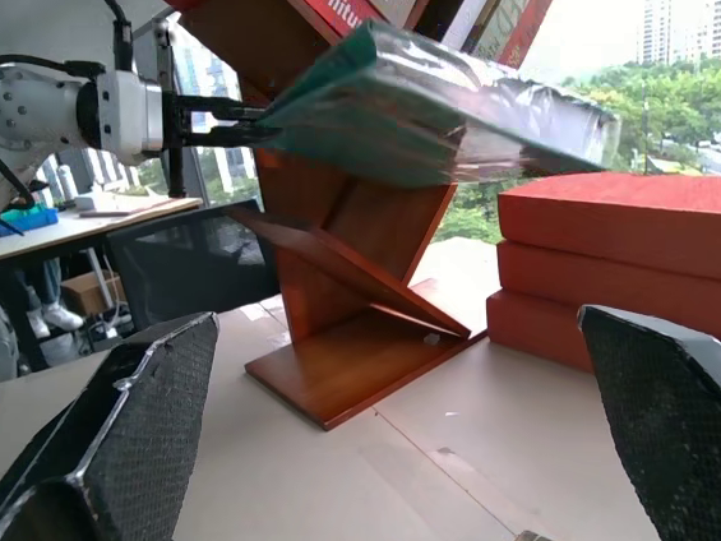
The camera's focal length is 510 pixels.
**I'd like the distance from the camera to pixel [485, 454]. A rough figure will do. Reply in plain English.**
That's 389 millimetres.

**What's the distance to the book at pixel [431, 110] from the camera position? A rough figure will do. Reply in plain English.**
Estimated at 265 millimetres.

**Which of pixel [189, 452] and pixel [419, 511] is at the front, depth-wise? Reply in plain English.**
I'd say pixel [189, 452].

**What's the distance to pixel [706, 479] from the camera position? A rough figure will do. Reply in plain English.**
That's 67 millimetres.

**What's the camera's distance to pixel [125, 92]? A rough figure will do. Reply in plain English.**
I'd say 341 millimetres.

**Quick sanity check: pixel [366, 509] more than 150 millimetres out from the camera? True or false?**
True.

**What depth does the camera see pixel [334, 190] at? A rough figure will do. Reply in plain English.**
That's 588 millimetres.

